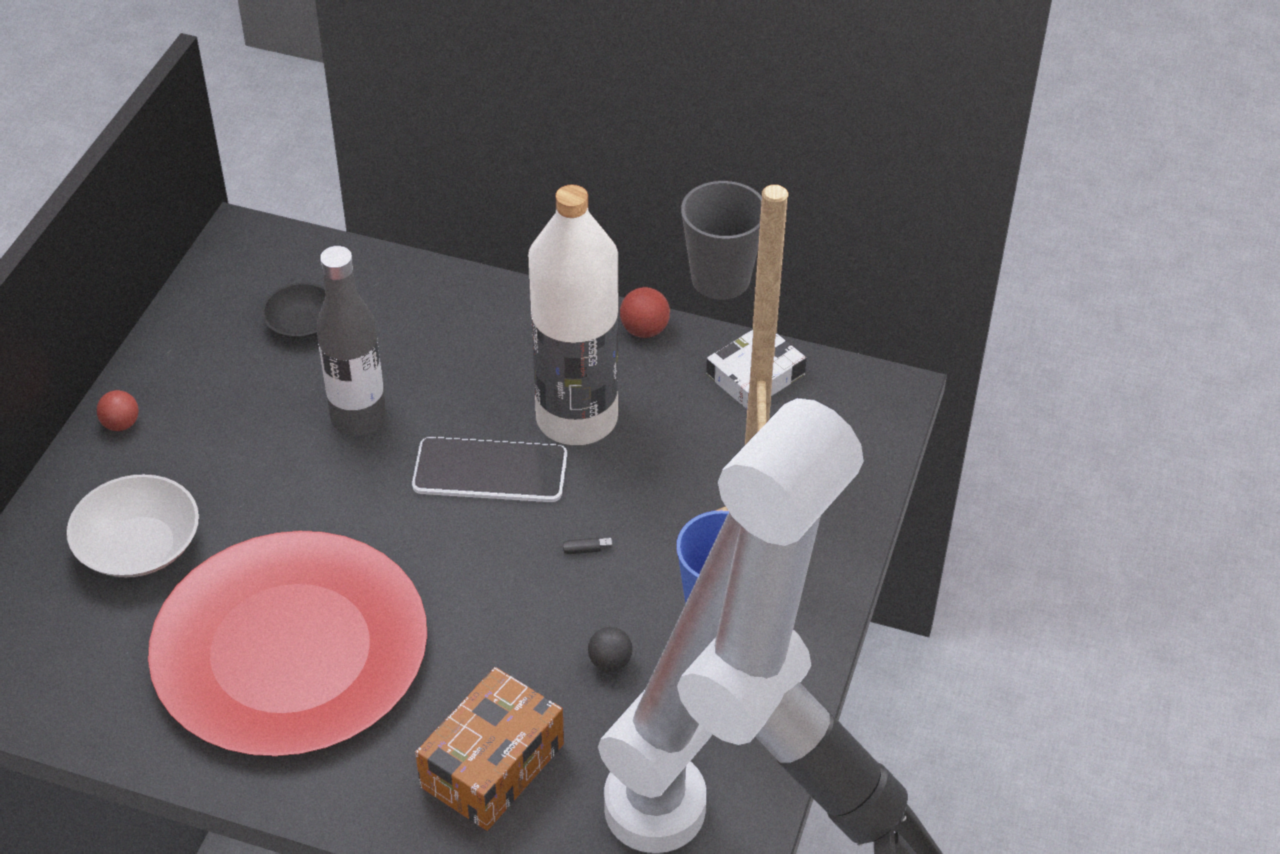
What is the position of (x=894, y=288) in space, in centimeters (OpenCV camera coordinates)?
(32.6, -17.7, 259.6)

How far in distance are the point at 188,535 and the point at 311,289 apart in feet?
1.210

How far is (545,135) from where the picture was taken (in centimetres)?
260.1

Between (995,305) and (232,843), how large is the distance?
1615mm

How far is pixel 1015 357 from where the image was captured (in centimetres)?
348.7

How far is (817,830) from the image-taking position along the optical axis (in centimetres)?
285.9

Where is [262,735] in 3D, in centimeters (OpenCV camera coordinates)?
(-35.1, 28.7, 188.3)

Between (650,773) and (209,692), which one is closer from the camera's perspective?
(650,773)

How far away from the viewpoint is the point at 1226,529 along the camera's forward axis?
3.234 m

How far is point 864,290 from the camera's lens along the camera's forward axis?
2.615 meters

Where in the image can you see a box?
(737, 361)

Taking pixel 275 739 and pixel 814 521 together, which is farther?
pixel 275 739

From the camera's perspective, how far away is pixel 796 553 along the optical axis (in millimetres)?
1414

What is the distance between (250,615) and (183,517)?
0.460 ft

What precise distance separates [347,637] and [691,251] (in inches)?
19.72

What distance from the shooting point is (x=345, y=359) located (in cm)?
206.7

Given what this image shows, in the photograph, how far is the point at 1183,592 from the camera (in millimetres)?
3148

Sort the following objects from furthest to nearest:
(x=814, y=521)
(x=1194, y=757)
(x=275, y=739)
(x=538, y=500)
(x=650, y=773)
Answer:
(x=1194, y=757) → (x=538, y=500) → (x=275, y=739) → (x=650, y=773) → (x=814, y=521)
